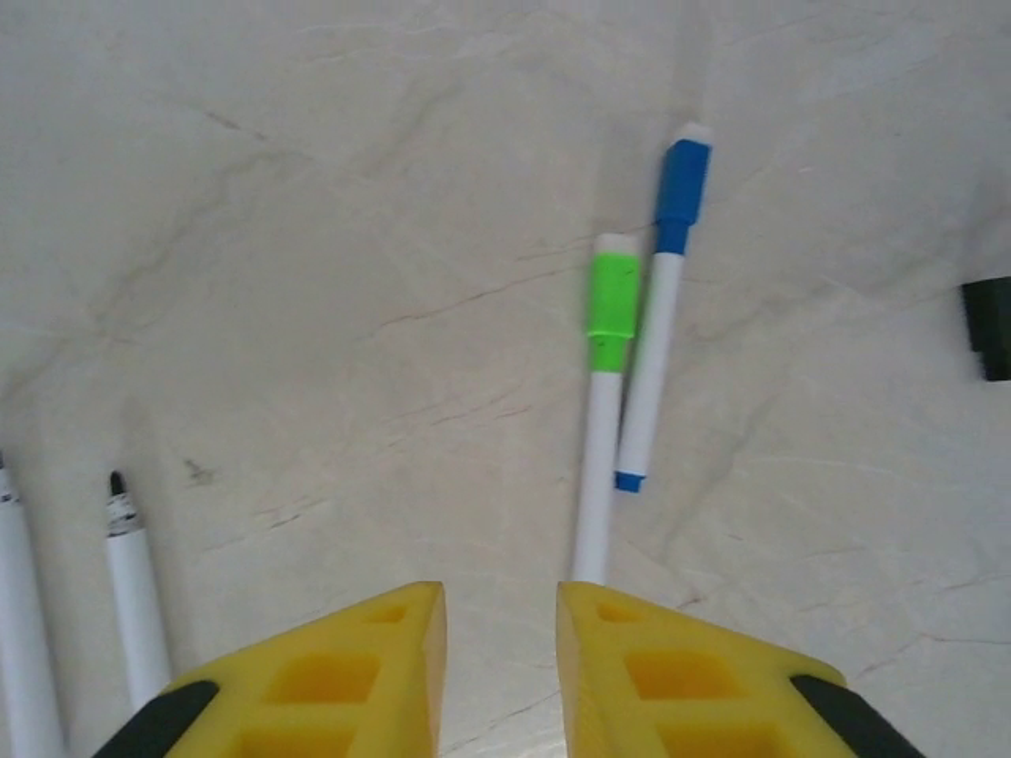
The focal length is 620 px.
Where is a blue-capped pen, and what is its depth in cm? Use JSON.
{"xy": [653, 363], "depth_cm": 18.5}
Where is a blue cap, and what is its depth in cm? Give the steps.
Pixel: (683, 177)
Edge pixels: (670, 252), (688, 142)
Span in the image = √((688 - 670)² + (252 - 142)²) = 111 px
True span ≈ 3.4 cm
Depth = focal length × true span / span in the image = 620 × 3.4 / 111 = 19.0 cm
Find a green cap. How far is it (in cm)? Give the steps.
Pixel: (612, 303)
Edge pixels: (610, 371), (617, 234)
Span in the image = √((617 - 610)² + (371 - 234)²) = 137 px
True span ≈ 4.1 cm
Depth = focal length × true span / span in the image = 620 × 4.1 / 137 = 18.6 cm
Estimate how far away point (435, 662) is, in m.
0.08
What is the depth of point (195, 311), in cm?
17.2
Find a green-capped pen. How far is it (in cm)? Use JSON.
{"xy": [597, 474], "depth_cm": 18.1}
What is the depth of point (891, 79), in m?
0.21
